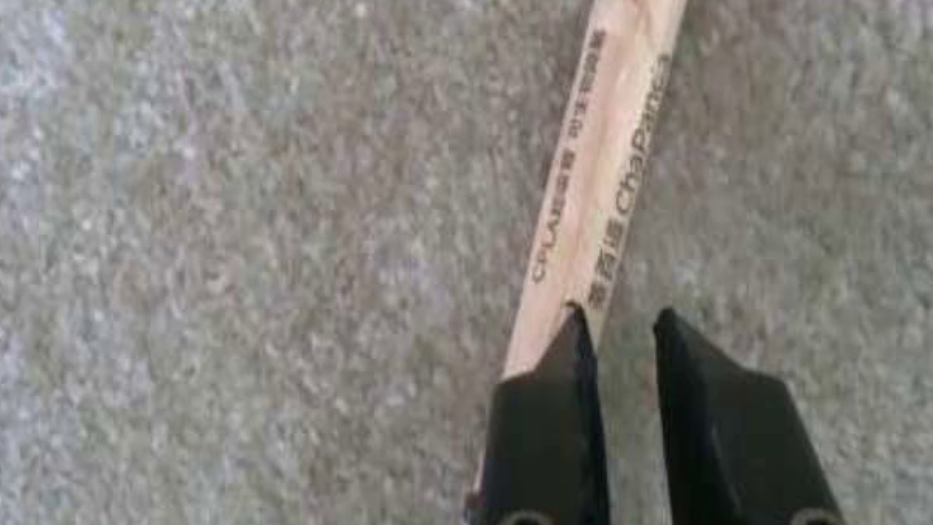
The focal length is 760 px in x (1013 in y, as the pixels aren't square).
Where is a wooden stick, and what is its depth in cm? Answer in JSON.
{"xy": [598, 163], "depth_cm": 12.7}
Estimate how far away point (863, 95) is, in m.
0.135
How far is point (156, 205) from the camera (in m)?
0.154
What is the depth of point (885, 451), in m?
0.135
